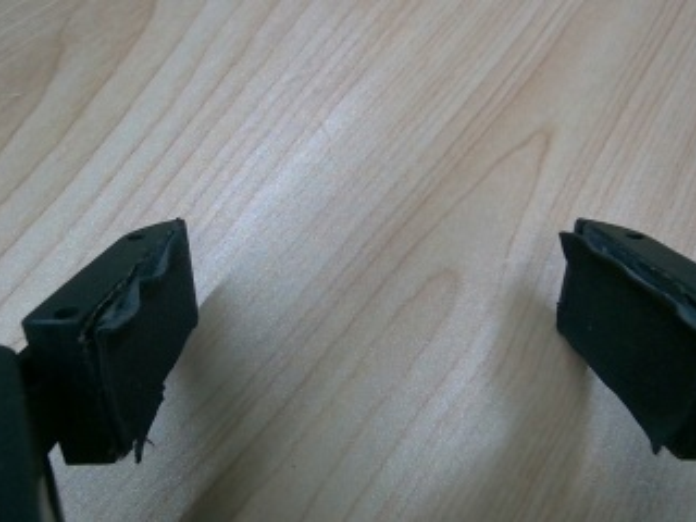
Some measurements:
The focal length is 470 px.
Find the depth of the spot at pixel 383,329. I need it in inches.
Depth: 3.9 in.
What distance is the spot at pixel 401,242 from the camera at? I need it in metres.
About 0.108 m from the camera.
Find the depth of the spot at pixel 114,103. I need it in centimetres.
I'd estimate 12.4 cm.
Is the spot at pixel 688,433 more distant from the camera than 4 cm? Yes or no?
Yes
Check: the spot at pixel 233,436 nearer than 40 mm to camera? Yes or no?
No
